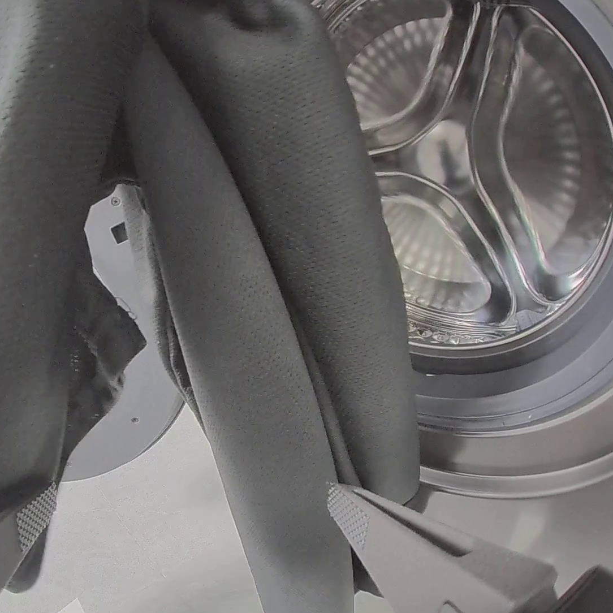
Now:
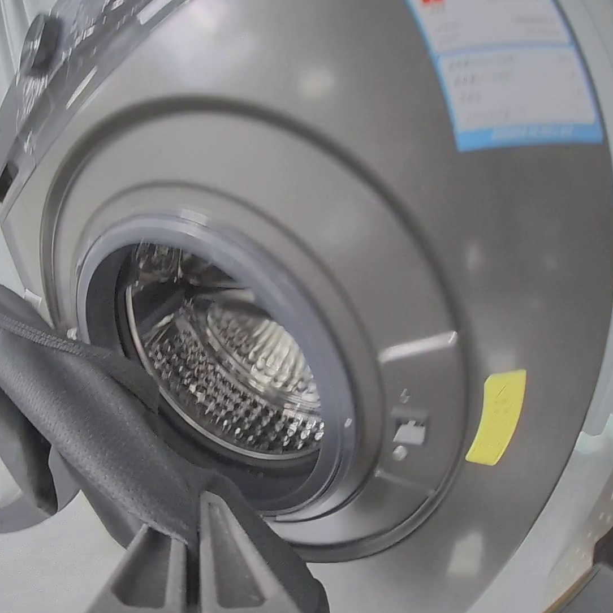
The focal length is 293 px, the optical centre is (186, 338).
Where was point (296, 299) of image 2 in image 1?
moved
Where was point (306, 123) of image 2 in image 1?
out of view
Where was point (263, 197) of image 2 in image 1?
out of view
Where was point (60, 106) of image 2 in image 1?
out of view
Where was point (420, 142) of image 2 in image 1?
out of view
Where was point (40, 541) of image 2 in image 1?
[112, 494]
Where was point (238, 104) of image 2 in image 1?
out of view
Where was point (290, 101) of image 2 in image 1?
out of view
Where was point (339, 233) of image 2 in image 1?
out of view
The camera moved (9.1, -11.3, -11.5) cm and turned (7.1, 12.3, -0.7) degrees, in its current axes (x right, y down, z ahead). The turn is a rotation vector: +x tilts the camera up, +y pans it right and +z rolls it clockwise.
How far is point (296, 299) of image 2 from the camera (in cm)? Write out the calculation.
Match in image 1: it moved, so can't triangulate
Depth ≈ 15.8 cm
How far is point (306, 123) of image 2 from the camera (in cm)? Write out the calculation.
Match in image 1: out of view, so can't triangulate
Depth ≈ 10.9 cm
